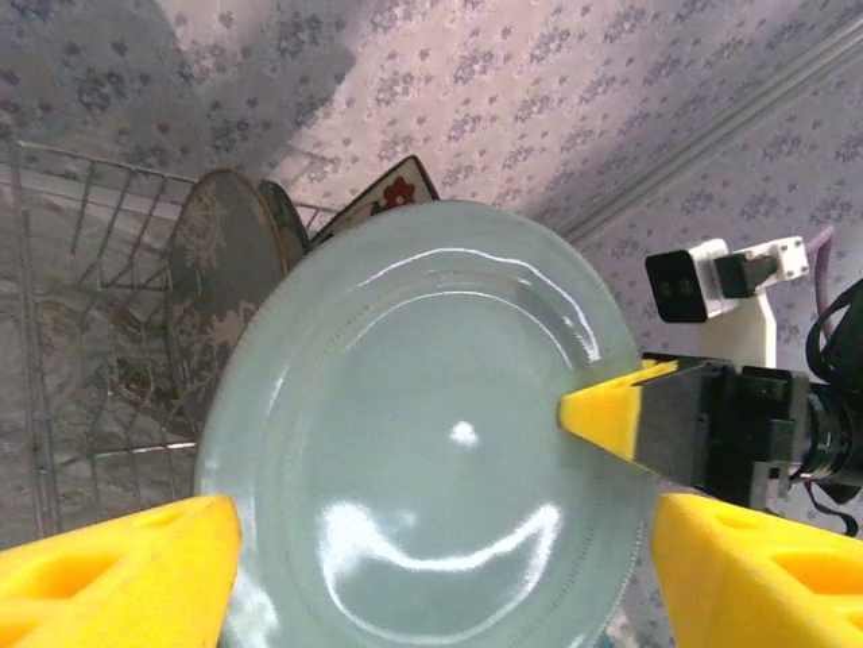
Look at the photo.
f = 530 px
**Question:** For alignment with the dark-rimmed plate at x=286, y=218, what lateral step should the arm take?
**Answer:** 11.4 centimeters to the left

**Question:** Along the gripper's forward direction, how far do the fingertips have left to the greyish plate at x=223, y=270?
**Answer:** 31.8 centimeters

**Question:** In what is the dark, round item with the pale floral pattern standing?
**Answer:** The dark, round item is standing in a wire rack.

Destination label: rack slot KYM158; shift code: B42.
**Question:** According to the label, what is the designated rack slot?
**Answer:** Rack slot KYM158

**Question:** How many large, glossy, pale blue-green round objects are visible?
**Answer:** There is one large, glossy, pale blue-green round object visible.

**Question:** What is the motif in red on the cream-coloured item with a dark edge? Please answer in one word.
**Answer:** Flower

